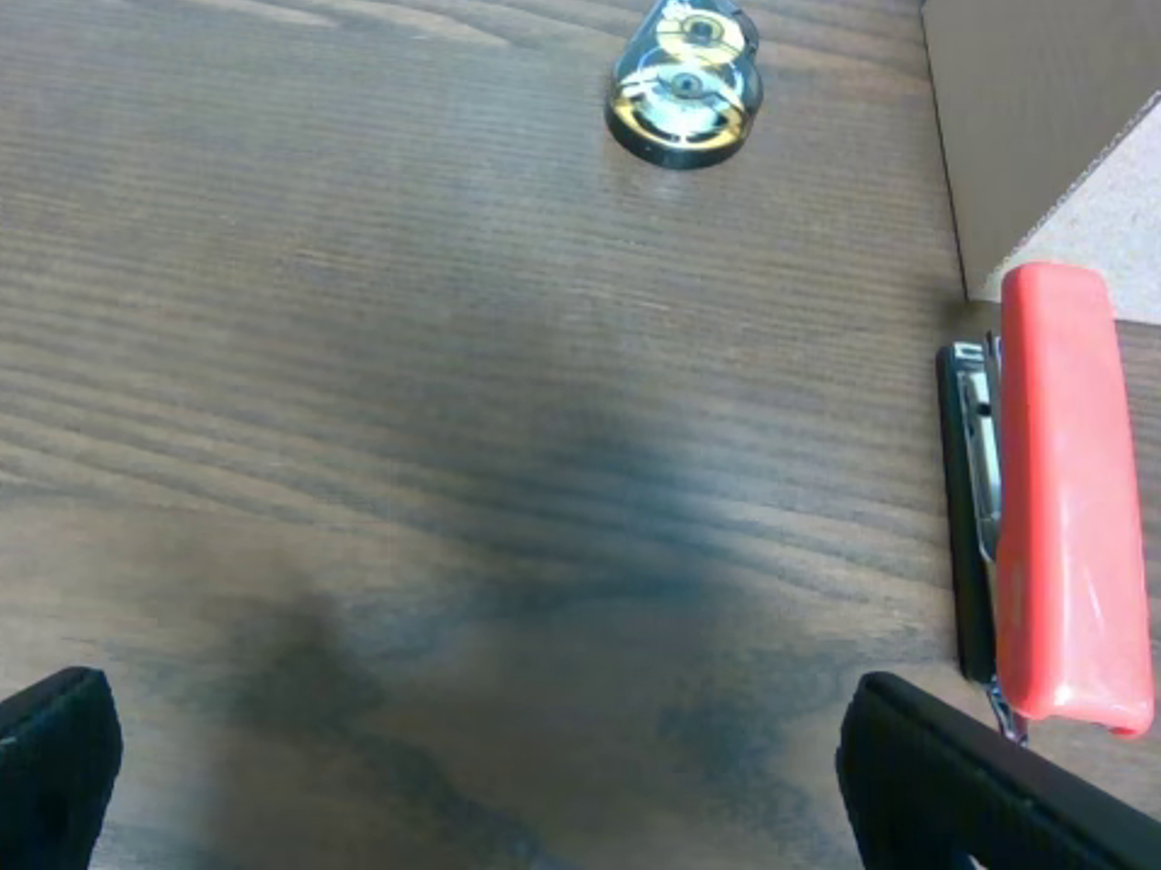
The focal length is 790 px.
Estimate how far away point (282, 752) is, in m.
0.17
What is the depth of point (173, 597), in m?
0.18
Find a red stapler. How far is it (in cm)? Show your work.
Location: (1036, 413)
Edges: (1025, 265), (1060, 717)
Span in the image = √((1060 − 1025)² + (717 − 265)²) = 453 px
Physical span ≈ 9.8 cm
Depth = focal length × physical span ÷ span in the image = 790 × 9.8 ÷ 453 = 17.1 cm
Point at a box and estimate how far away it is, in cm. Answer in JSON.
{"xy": [1089, 83], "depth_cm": 18.2}
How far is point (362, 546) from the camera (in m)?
0.19
